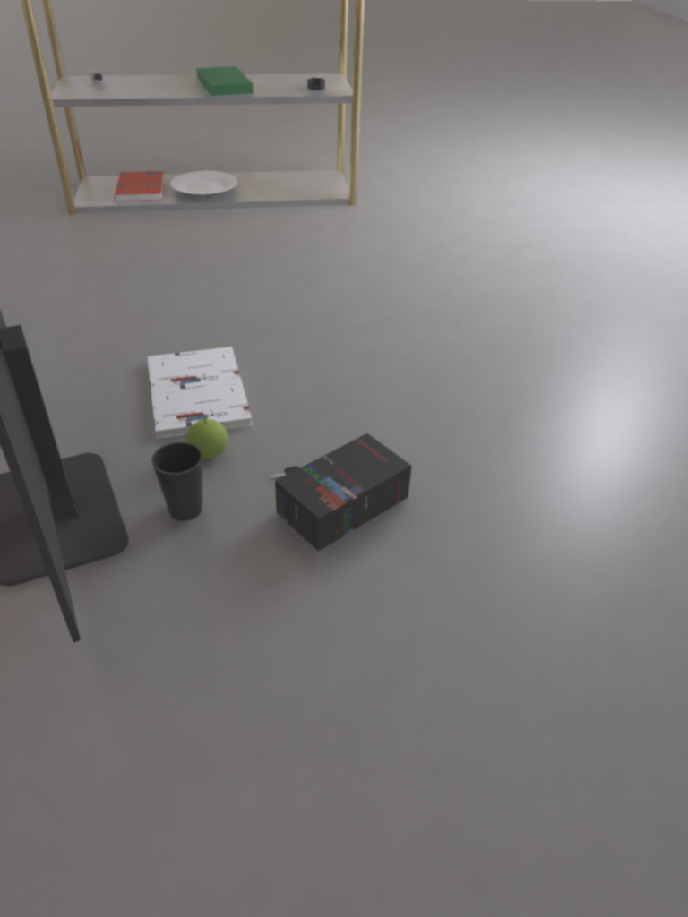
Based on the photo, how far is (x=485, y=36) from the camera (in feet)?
12.239

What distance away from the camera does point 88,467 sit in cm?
105.7

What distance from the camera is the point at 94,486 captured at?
40.43 inches

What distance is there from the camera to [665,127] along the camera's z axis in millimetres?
2530

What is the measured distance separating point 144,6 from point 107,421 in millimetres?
4006

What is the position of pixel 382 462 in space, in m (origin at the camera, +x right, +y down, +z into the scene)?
(0.053, 0.006, 1.003)

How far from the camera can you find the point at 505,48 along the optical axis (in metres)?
3.499

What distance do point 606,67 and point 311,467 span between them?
312.4cm

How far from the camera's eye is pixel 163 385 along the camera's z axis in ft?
3.983

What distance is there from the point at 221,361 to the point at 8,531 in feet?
1.569

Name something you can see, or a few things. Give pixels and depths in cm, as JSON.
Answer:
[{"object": "box", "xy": [342, 490], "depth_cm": 95.7}, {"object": "cup", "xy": [181, 484], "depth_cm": 94.0}]

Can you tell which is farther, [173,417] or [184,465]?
[173,417]

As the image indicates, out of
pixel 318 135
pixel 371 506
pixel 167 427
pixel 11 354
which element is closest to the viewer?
pixel 11 354

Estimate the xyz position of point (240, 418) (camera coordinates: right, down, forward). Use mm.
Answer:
(-166, -64, 1149)

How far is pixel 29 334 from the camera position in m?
1.358

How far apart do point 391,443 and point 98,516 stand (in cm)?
45.2

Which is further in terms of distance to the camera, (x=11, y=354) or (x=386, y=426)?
(x=386, y=426)

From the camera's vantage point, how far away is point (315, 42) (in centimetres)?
349.6
